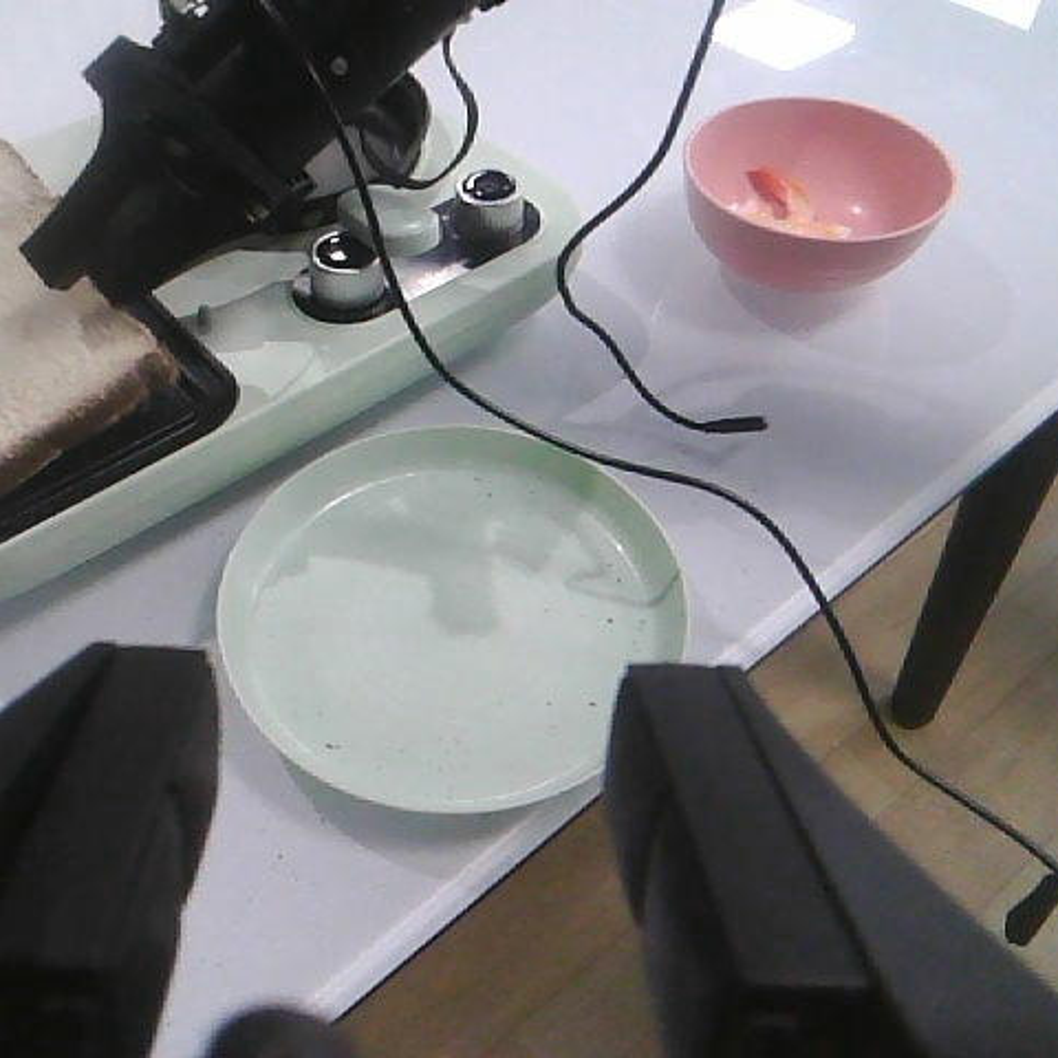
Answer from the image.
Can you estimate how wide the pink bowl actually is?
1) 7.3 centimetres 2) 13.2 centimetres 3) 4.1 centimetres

2

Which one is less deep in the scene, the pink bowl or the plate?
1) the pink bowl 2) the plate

2

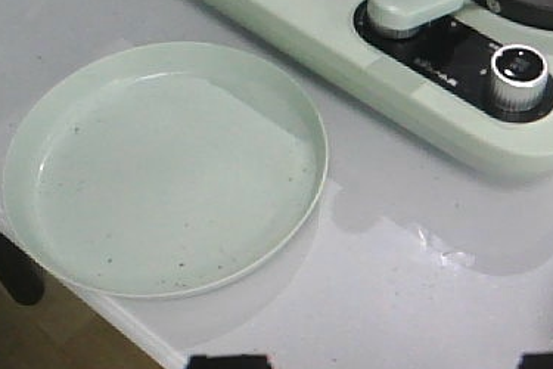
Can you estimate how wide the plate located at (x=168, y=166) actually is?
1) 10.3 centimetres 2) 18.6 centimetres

2

